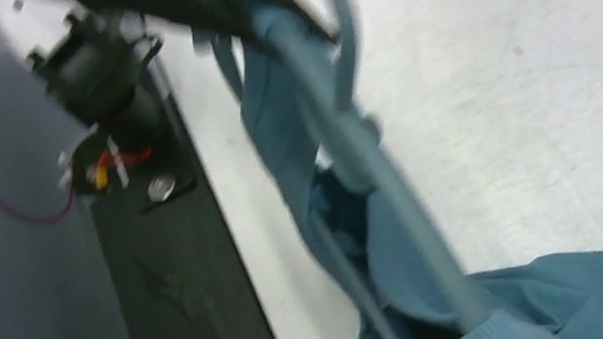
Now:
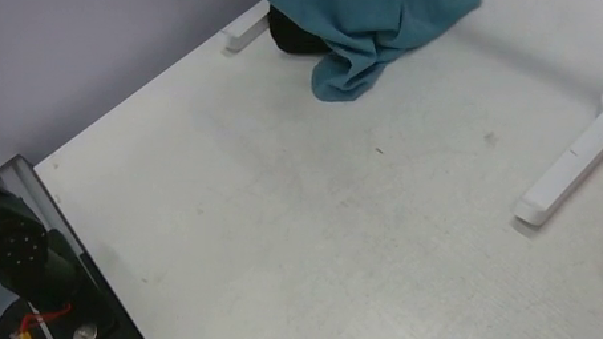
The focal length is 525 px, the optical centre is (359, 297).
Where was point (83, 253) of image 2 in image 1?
[168, 95]
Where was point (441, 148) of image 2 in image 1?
[593, 64]
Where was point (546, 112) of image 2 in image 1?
out of view
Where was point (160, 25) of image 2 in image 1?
out of view
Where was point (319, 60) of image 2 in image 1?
out of view
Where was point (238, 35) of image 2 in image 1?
out of view
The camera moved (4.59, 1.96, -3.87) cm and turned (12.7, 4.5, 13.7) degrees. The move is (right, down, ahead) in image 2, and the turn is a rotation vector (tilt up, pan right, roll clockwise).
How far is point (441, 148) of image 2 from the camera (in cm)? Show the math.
Same point in image 1: (593, 64)
Lens distortion: small
With the camera's turn undone = (593, 64) rotated by (-12.7, -4.5, -13.7) degrees = (488, 158)
Disparity in x = 488 - 441 = 47 px
Pixels from centre = 488 - 359 = 129 px
Depth = (focal length · move right - pixels from centre · move ahead) / disparity = (525 · 4.59 - 129 · (-3.87)) / 47 = (2409.75 - (-499.23)) / 47 = 2908.98 / 47 = 61.9 cm
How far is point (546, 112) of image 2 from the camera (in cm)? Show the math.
Same point in image 1: out of view, so can't triangulate
Estimated depth ≈ 59.7 cm
